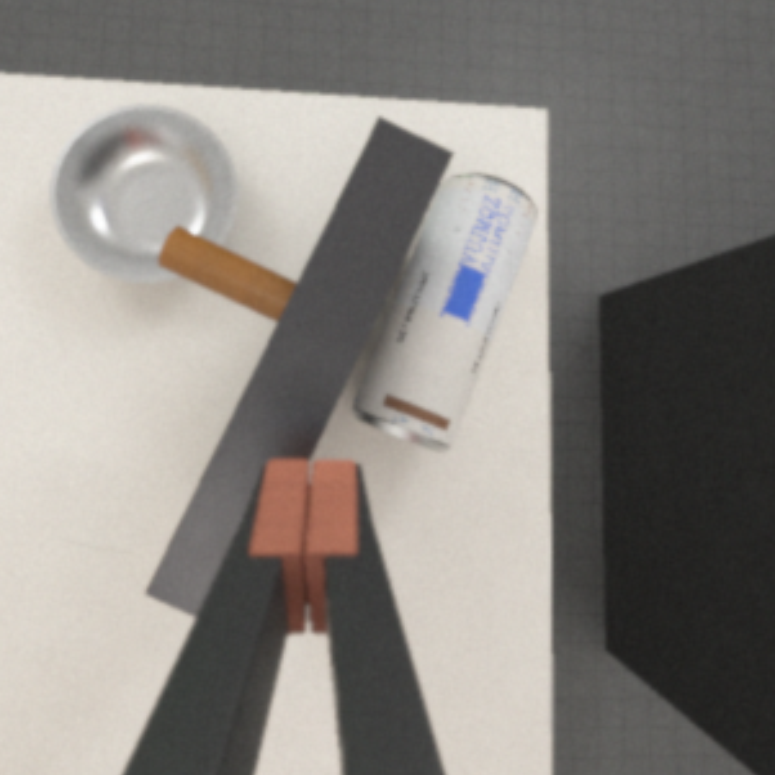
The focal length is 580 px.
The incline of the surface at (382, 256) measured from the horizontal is 0 deg.
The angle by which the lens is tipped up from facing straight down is 9 deg.
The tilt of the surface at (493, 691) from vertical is 90 deg.
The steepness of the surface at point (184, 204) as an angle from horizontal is 0 deg.
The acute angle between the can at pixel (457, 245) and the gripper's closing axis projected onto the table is 67 deg.
